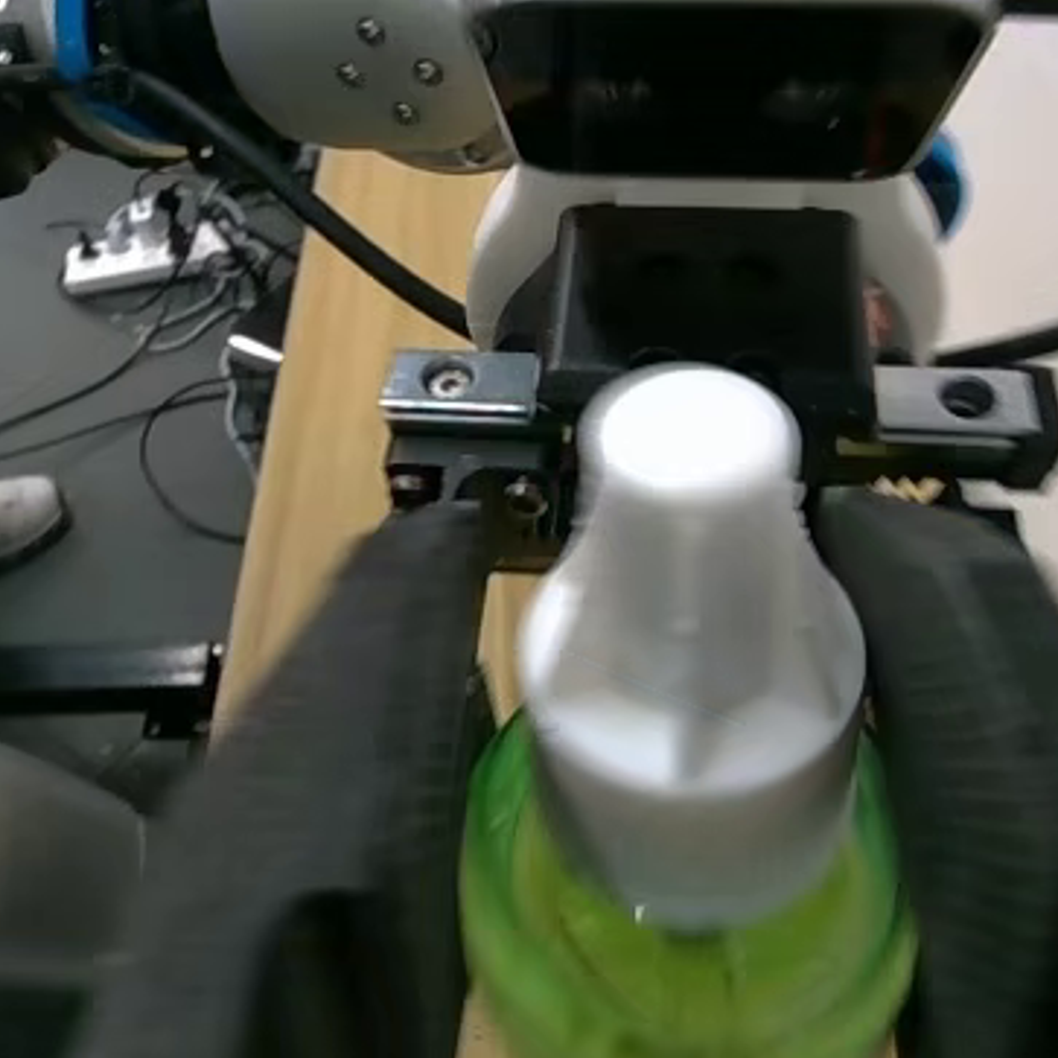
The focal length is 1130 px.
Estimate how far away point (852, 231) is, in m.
0.13
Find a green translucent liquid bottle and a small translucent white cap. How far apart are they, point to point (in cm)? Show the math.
Green translucent liquid bottle: pixel (628, 1015), depth ≈ 8.4 cm
Small translucent white cap: pixel (692, 642), depth ≈ 7.9 cm
Offset in the image plane ≈ 2.9 cm
Depth offset = 8.4 − 7.9 = 0.5 cm
Distance = √(offset in the image plane² + depth offset²) = √(2.9² + 0.5²) = 2.9 cm
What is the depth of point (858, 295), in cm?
12.7
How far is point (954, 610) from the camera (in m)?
0.07
